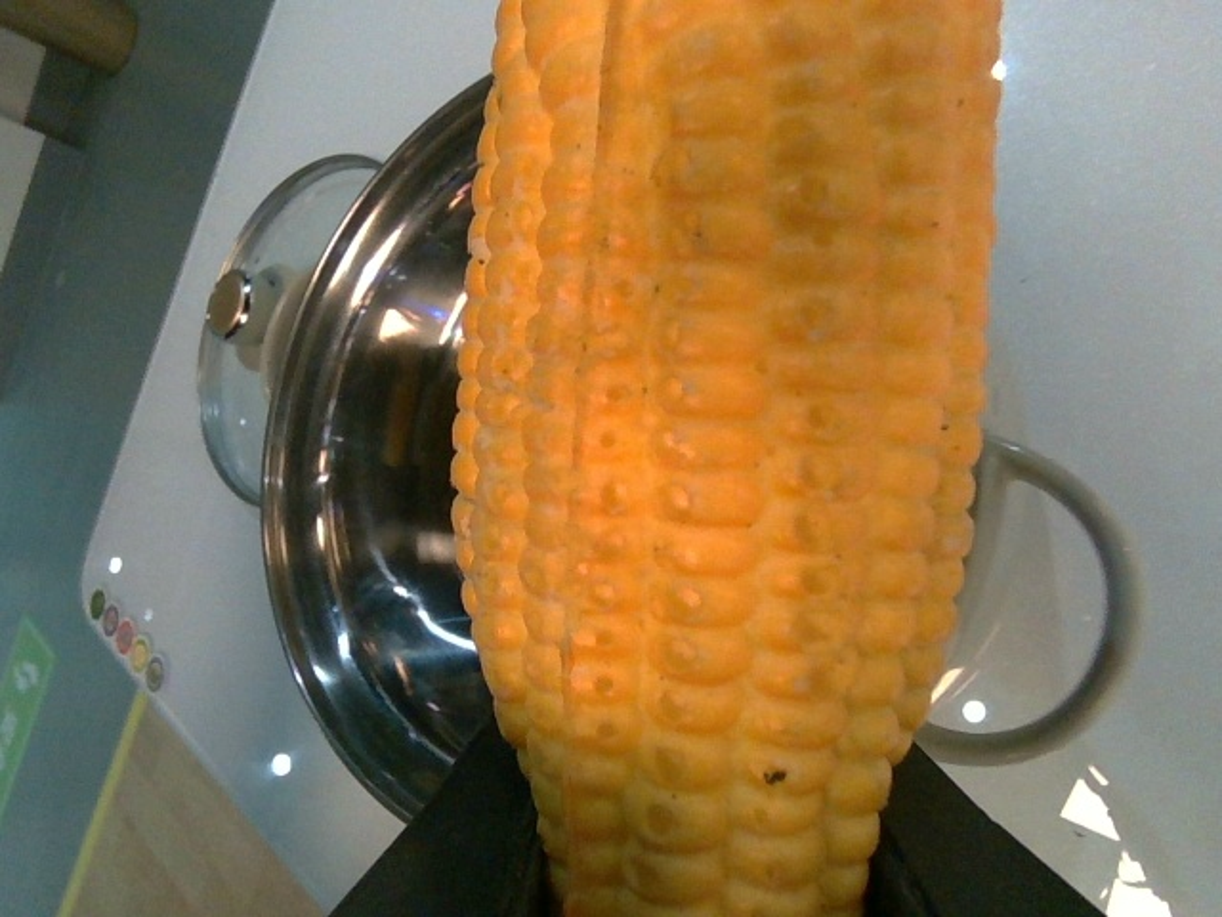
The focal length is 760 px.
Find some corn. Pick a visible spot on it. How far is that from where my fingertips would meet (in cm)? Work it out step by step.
Where the fingertips would meet: at (671, 638), depth ≈ 10.0 cm
Corn: at (722, 354), depth ≈ 6.0 cm
Forward = object depth - fingertip depth = 6.0 - 10.0 = -4.0 cm
Right of the fingertips ≈ 0.1 cm
Down from the fingertips ≈ -3.1 cm
Straight-line distance = sqrt(forward^2 + right^2 + down^2) = sqrt((-4.0)^2 + 0.1^2 + (-3.1)^2) = 5.1 cm
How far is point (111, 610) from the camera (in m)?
0.614
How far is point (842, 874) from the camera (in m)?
0.065
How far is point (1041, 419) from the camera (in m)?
0.268
